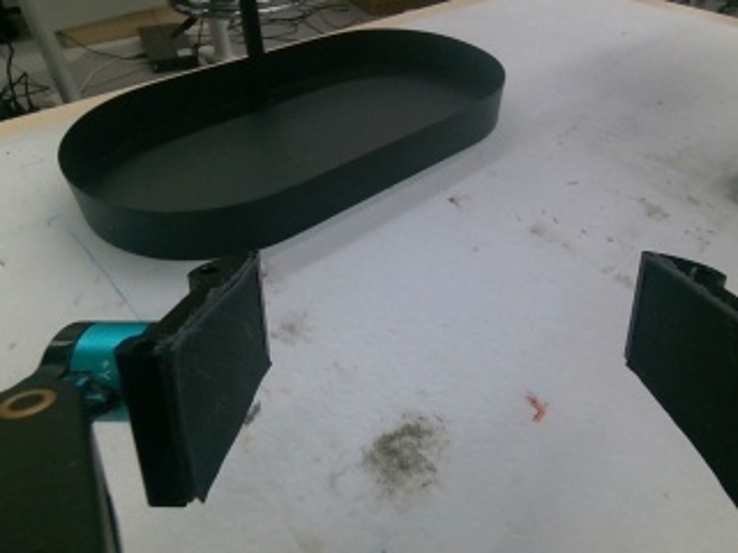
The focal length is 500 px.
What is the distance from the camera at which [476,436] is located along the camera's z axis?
18.1cm

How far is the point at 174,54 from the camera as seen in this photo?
6.760ft

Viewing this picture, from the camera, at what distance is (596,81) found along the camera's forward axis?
421mm

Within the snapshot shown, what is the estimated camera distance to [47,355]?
0.268 ft

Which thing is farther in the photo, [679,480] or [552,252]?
[552,252]

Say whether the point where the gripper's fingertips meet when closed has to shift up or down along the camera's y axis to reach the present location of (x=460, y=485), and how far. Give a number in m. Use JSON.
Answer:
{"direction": "down", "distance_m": 0.063}

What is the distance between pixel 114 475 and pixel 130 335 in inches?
4.73

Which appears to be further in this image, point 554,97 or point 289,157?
point 554,97

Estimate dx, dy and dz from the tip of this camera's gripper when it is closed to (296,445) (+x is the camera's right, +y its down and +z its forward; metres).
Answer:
(-0.043, 0.053, 0.068)

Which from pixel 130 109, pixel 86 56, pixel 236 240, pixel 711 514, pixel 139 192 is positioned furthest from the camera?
pixel 86 56

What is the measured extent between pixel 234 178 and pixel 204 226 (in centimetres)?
7.4

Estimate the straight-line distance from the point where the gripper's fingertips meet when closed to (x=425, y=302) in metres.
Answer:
0.119

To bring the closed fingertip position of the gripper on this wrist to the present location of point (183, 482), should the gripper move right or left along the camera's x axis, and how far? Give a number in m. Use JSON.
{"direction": "left", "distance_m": 0.044}

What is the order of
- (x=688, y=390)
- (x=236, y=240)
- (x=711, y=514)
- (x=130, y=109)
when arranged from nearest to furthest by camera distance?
(x=688, y=390)
(x=711, y=514)
(x=236, y=240)
(x=130, y=109)

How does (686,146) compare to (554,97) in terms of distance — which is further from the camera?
(554,97)

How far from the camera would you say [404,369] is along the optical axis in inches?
8.03

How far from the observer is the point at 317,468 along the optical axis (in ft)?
0.571

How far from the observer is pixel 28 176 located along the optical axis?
312mm

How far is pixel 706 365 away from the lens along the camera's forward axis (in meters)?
0.079

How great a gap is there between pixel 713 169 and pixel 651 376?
0.963 ft

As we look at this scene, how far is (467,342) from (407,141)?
130 mm

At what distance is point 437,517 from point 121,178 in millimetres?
262

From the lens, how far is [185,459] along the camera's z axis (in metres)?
0.073

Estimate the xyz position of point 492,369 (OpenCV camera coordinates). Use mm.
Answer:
(51, 38, 202)

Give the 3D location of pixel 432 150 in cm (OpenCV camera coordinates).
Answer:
(4.0, -7.8, 30.9)

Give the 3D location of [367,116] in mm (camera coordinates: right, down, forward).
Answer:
(0, -116, 363)

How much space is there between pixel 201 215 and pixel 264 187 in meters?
0.068
